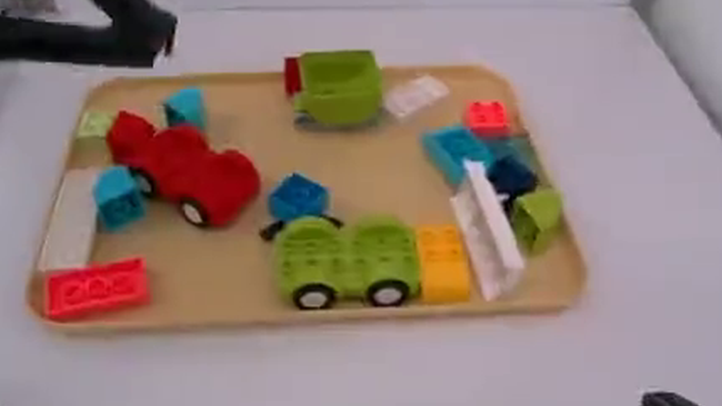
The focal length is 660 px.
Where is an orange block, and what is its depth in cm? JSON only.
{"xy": [445, 265], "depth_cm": 44.2}
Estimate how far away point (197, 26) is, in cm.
69.0
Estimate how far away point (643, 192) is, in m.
0.52
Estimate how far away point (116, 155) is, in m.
0.52
